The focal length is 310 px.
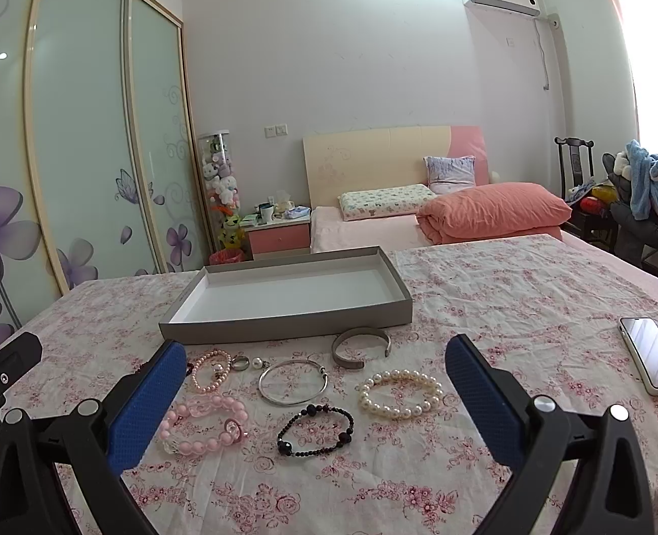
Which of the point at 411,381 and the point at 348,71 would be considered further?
the point at 348,71

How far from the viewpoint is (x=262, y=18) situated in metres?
1.874

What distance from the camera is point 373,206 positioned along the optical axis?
1968 millimetres

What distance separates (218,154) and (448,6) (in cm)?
235.4

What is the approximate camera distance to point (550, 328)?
308 millimetres

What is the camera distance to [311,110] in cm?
219.3

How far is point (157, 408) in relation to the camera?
0.267 ft

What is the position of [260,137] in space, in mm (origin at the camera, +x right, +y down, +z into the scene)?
(-535, -1010, 2253)

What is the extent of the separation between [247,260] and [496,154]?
2.307 meters

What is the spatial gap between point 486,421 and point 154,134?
6.979 ft

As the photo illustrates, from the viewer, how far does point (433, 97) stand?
7.099 feet

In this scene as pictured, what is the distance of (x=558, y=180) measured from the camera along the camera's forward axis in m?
2.358

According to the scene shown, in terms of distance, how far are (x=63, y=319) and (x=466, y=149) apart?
8.731 feet

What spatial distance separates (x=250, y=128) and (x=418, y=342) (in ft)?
7.644

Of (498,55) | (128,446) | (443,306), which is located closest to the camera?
(128,446)

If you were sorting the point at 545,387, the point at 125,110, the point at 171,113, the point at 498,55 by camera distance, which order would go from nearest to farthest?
1. the point at 545,387
2. the point at 125,110
3. the point at 171,113
4. the point at 498,55

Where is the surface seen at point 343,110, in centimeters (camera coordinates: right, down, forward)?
(12.2, -121.2, 219.8)

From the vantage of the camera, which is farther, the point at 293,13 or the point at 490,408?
the point at 293,13

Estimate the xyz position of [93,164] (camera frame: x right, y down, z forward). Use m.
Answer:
(-1.106, -0.470, 1.098)

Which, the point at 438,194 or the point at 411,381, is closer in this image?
the point at 411,381

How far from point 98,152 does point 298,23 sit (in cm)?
181.9

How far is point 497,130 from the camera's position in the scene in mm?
2263

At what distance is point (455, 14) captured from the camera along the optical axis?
6.122 ft
